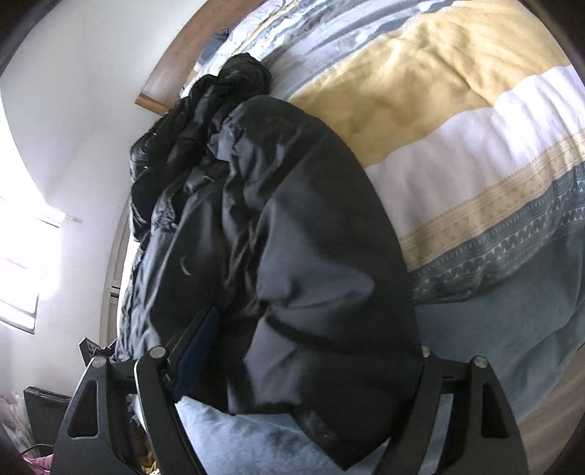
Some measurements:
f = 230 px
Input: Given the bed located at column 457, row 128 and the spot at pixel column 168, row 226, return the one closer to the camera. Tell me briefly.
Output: Looks like the bed located at column 457, row 128.
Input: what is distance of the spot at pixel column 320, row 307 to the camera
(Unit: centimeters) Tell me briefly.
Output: Close to 8.0 centimetres.
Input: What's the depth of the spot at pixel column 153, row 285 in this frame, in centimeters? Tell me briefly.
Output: Maybe 18.8 centimetres.
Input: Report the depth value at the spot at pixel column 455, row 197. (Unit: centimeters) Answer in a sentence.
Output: It's 10.0 centimetres away.
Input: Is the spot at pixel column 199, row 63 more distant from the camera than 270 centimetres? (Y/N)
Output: N
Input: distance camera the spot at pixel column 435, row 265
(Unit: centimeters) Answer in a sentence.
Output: That's 10.7 centimetres.
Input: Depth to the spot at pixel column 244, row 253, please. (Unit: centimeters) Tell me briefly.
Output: About 11.8 centimetres from the camera.
